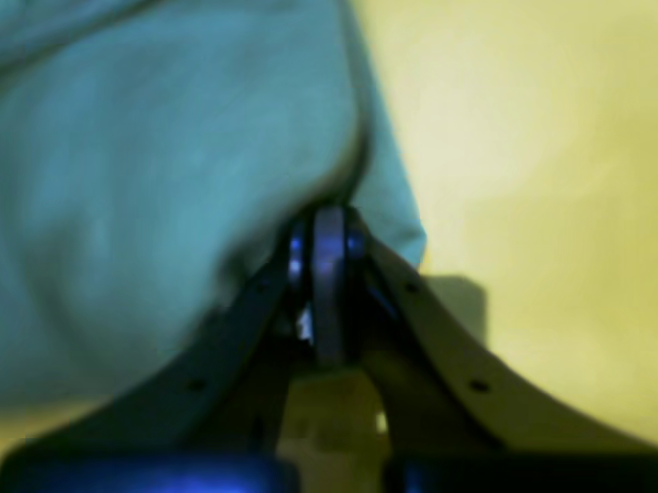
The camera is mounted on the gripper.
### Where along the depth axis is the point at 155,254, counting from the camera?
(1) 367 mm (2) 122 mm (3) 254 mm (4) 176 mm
2

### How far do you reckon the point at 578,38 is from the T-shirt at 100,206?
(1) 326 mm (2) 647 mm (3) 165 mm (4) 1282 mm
3

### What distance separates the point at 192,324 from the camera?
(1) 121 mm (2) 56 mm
1

